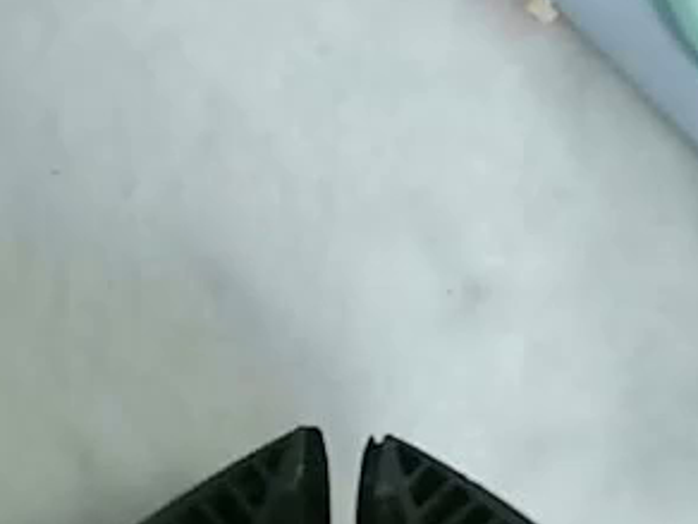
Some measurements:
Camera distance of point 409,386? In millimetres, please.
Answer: About 143 millimetres.
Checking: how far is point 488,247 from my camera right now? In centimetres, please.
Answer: About 14.6 centimetres.
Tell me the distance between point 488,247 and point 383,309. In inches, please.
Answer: About 0.7 inches.
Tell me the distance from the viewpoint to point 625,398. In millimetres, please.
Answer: About 144 millimetres.
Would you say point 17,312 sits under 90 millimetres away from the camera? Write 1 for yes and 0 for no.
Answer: 0
